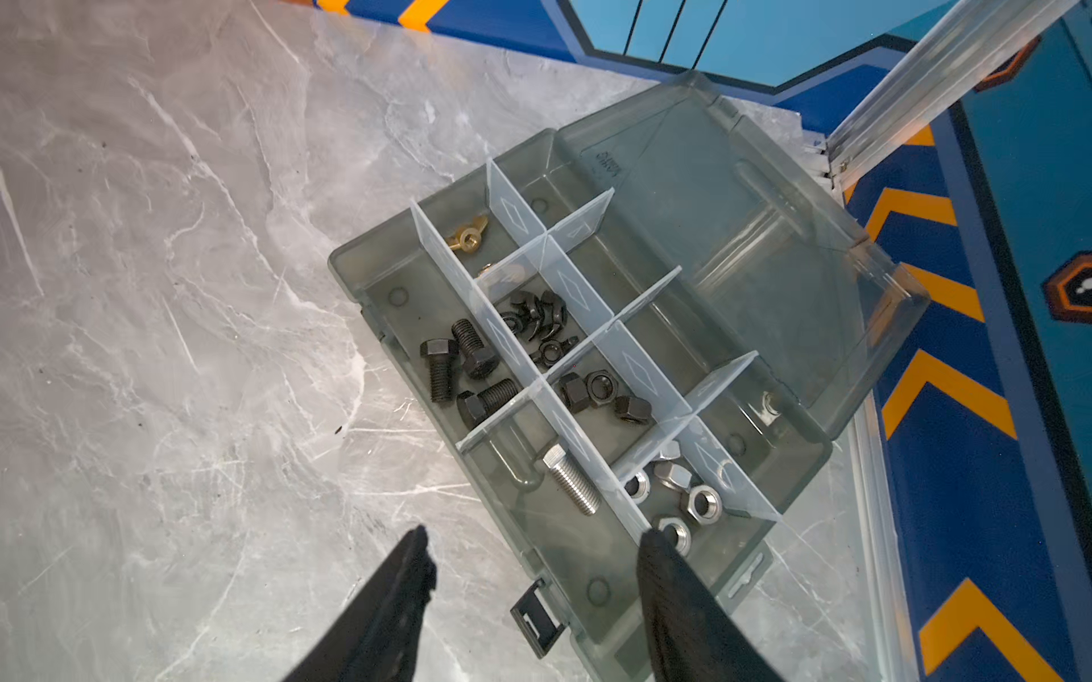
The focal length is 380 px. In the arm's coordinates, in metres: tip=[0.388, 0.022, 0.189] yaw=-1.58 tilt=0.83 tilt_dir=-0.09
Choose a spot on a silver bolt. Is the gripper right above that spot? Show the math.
Silver bolt: pixel (570, 487)
Spot straight below the gripper: (506, 507)
Gap right in the image ≈ 0.042 m
Gap up in the image ≈ 0.011 m
Image right, in the arm's axes = (cos(yaw), sin(yaw)) = (cos(-1.58), sin(-1.58)) = (-0.009, -1.000)
Image up, in the arm's axes = (-sin(yaw), cos(yaw)) = (1.000, -0.009)
Move = gap right · image right + gap up · image up = 0.042 · (-0.009, -1.000) + 0.011 · (1.000, -0.009) = (0.011, -0.042) m
New position = tip + move = (0.388, 0.022) + (0.011, -0.042) = (0.399, -0.020) m
Length of the move = √(0.011² + (-0.042)²) = 0.043 m
Lined up (within 0.02 m)? 0.043 ≥ 0.02, so no
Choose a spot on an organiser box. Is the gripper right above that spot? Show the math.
Organiser box: pixel (354, 260)
Spot straight below the gripper: (506, 507)
Gap right in the image ≈ -0.110 m
Gap up in the image ≈ 0.152 m
Image right, in the arm's axes = (cos(yaw), sin(yaw)) = (cos(-1.58), sin(-1.58)) = (-0.009, -1.000)
Image up, in the arm's axes = (-sin(yaw), cos(yaw)) = (1.000, -0.009)
Move = gap right · image right + gap up · image up = -0.110 · (-0.009, -1.000) + 0.152 · (1.000, -0.009) = (0.153, 0.109) m
New position = tip + move = (0.388, 0.022) + (0.153, 0.109) = (0.541, 0.131) m
Length of the move = √(0.153² + 0.109²) = 0.188 m
Lined up (within 0.02 m)? 0.188 ≥ 0.02, so no
